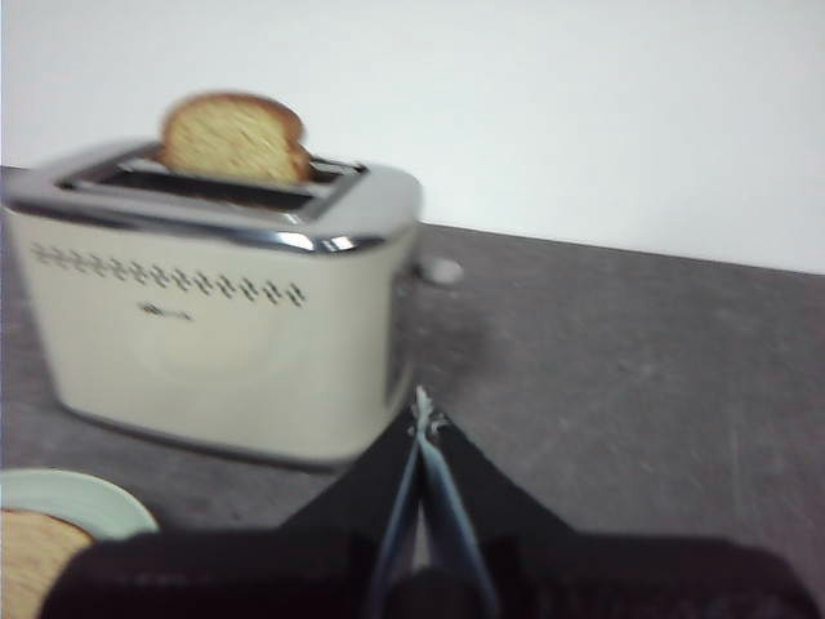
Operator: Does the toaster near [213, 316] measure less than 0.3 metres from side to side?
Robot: Yes
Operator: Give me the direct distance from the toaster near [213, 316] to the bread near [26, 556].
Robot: Approximately 15.8 centimetres
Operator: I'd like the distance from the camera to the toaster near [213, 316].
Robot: Approximately 33.7 centimetres
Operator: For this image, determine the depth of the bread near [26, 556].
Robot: Approximately 30.7 centimetres
